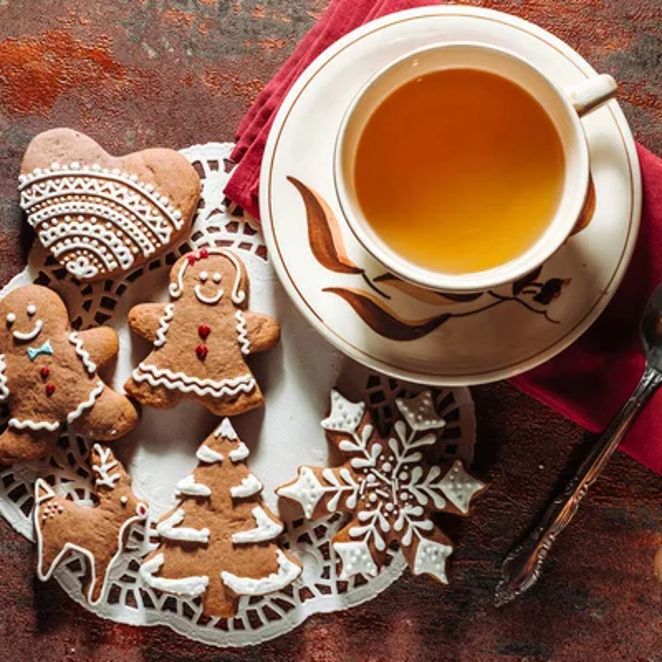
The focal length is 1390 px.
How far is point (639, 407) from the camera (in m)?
0.51
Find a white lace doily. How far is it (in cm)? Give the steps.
Position in the image: (186, 431)
Opposite edges: (186, 153), (290, 629)
Size in the image = sqrt((290 - 186)**2 + (629 - 153)**2) = 487 px
Actual size ~ 18.6 cm
Depth = focal length * actual size / size in the image = 1390 * 18.6 / 487 = 53.1 cm
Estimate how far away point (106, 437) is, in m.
0.52
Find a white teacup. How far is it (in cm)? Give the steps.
Position in the image: (530, 83)
Opposite edges: (338, 199), (616, 90)
Size in the image = sqrt((616 - 338)**2 + (199 - 90)**2) = 299 px
Actual size ~ 9.8 cm
Depth = focal length * actual size / size in the image = 1390 * 9.8 / 299 = 45.6 cm
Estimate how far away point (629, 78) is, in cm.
53.5
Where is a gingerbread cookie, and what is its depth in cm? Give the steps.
Position in the image: (386, 487)
Opposite edges: (336, 391), (421, 573)
Size in the image = sqrt((421 - 336)**2 + (573 - 391)**2) = 201 px
Actual size ~ 7.5 cm
Depth = focal length * actual size / size in the image = 1390 * 7.5 / 201 = 51.9 cm
